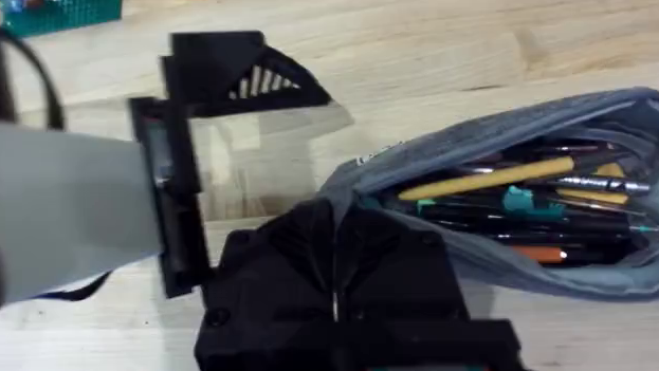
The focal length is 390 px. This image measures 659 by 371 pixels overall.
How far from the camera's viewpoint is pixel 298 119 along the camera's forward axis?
0.347 metres

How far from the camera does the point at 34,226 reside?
123 millimetres

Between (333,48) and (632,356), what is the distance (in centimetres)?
32.6

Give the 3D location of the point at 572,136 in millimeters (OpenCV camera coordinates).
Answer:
(159, -32, 251)

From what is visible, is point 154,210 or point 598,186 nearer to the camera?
point 154,210

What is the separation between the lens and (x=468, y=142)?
0.216 meters

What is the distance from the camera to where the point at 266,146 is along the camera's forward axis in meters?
0.350

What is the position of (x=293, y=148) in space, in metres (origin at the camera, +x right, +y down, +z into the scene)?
(-0.032, -0.033, 0.343)

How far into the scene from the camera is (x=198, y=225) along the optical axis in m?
0.199

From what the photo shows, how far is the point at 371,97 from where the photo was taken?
1.097 ft

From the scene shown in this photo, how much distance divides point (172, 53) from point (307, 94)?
8.5 centimetres

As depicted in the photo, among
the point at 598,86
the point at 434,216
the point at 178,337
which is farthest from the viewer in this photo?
the point at 178,337

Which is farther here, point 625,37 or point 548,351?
point 625,37

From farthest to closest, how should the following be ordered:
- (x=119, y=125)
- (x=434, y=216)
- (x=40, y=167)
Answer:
(x=119, y=125)
(x=434, y=216)
(x=40, y=167)

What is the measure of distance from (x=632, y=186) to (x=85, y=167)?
11.84 inches

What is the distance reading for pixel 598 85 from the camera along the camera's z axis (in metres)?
0.294

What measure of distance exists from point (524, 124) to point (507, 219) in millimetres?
76

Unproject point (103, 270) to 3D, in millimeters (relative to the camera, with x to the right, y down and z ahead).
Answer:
(-87, 33, 149)

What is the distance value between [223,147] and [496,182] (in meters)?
0.236

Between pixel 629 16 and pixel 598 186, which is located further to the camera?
pixel 629 16

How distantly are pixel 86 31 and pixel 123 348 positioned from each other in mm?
336

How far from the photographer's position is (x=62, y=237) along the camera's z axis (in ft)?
0.437

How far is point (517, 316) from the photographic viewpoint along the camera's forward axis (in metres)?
0.280
